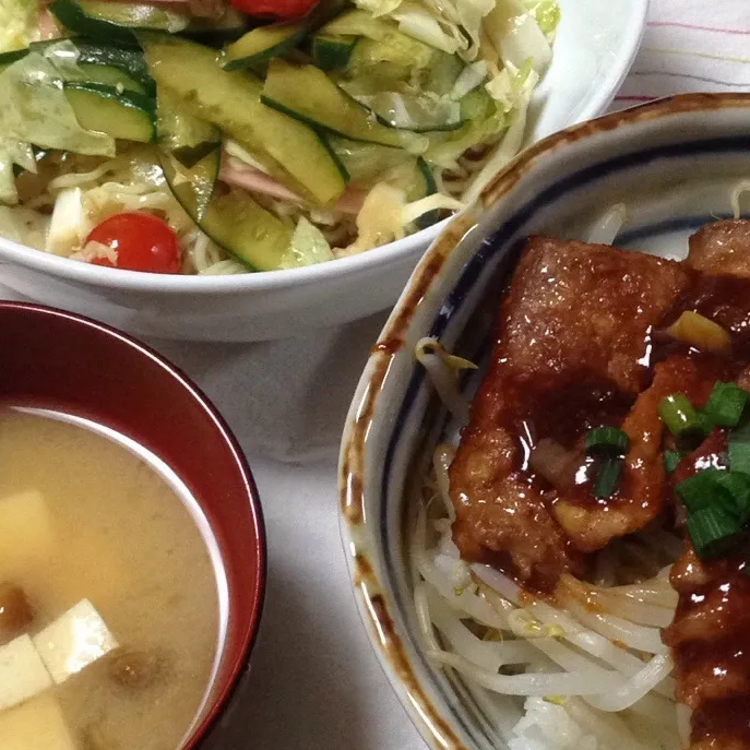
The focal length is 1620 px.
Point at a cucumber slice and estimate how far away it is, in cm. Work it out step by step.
Position in the image: (245, 114)
Opposite edges: (144, 35), (343, 188)
Apparent span = √((343 − 144)² + (188 − 35)²) = 251 px
Actual span ≈ 5.9 cm
Distance from the camera = focal length × actual span / apparent span = 1620 × 5.9 / 251 = 38.1 cm
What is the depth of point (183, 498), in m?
0.358
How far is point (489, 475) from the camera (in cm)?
31.6
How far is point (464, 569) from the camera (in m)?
0.323
